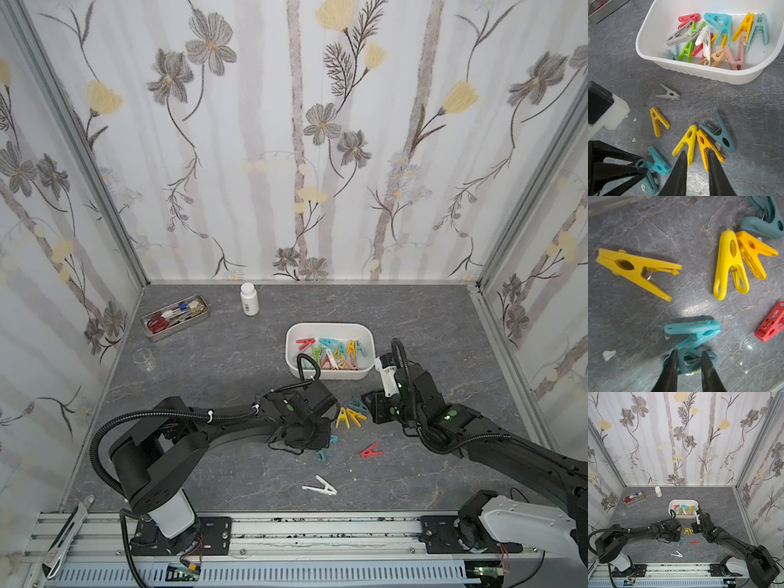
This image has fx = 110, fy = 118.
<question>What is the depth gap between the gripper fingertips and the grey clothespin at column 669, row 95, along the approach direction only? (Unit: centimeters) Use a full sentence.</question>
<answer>Along the tool axis, the grey clothespin at column 669, row 95 sits beyond the tool tip by 13.6 centimeters.</answer>
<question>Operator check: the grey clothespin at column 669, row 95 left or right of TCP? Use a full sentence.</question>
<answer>From the hand's current position, the grey clothespin at column 669, row 95 is to the left.</answer>
